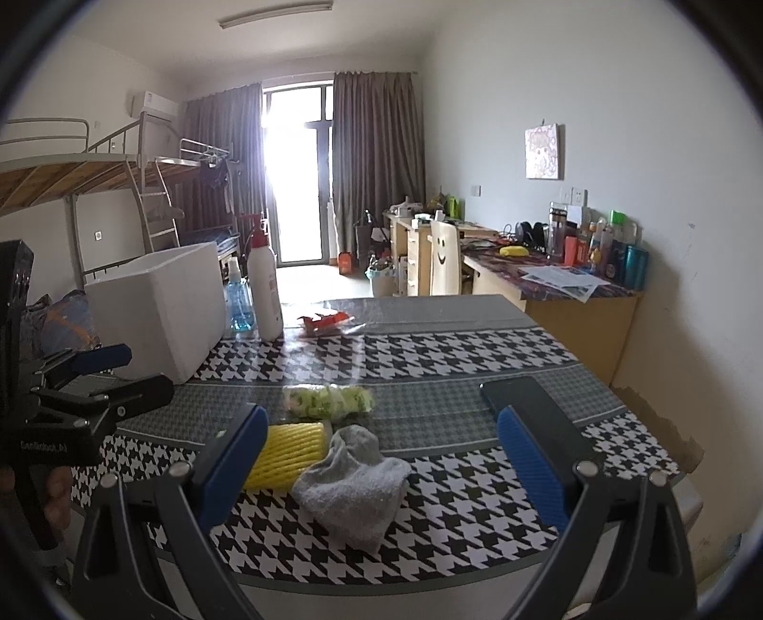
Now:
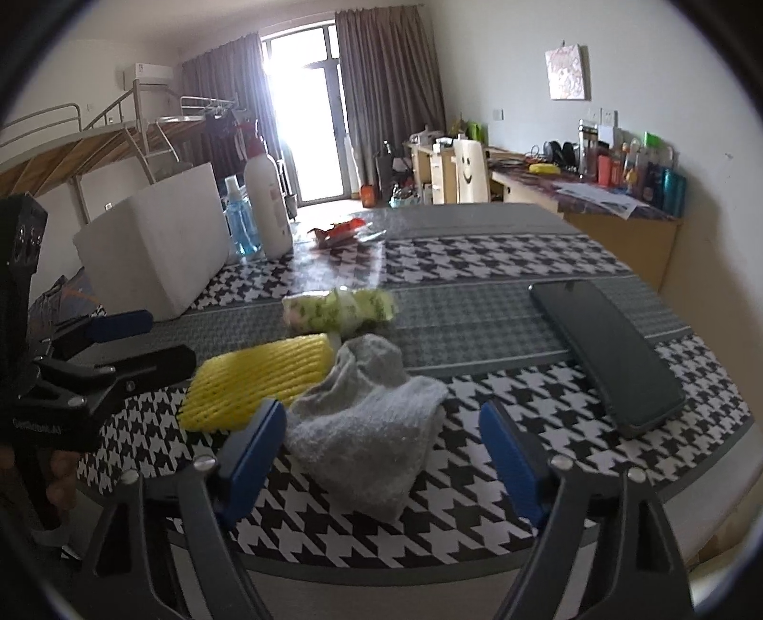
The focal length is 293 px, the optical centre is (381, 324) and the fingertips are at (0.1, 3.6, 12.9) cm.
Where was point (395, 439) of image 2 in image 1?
[376, 500]
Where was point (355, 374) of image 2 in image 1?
[346, 455]
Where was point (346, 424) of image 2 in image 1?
[343, 490]
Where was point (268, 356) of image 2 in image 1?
[277, 437]
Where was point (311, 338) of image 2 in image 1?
[311, 426]
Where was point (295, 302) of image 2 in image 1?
[294, 392]
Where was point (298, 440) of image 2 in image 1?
[309, 500]
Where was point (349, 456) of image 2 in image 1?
[346, 510]
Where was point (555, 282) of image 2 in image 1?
[503, 379]
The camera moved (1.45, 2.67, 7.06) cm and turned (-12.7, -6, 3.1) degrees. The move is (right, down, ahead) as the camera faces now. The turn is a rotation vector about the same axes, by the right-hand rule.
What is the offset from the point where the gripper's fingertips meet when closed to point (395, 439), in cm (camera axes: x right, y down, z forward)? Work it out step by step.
Match in image 1: (376, 500)
Lens distortion: too large to triangulate
Depth by eye: about 11.7 cm
Right of the camera: about 0.6 cm
Down from the camera: about 4.8 cm
Offset = (right, down, depth) - fingertips = (0.6, 4.8, 11.7) - (0.1, 3.6, 12.9) = (0.5, 1.2, -1.2) cm
Between the fingers? yes
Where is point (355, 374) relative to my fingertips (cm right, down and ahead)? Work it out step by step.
Match in image 1: (346, 455)
Lens distortion: too large to triangulate
Depth by eye: about 16.0 cm
Right of the camera = (x - centre x) * depth / focal length = (355 - 381) * 16.0 / 293 = -1.4 cm
Down from the camera = (y - centre y) * depth / focal length = (374 - 324) * 16.0 / 293 = 2.7 cm
Offset = (right, down, depth) - fingertips = (-1.4, 2.7, 16.0) - (0.1, 3.6, 12.9) = (-1.5, -0.9, 3.1) cm
Between the fingers? no
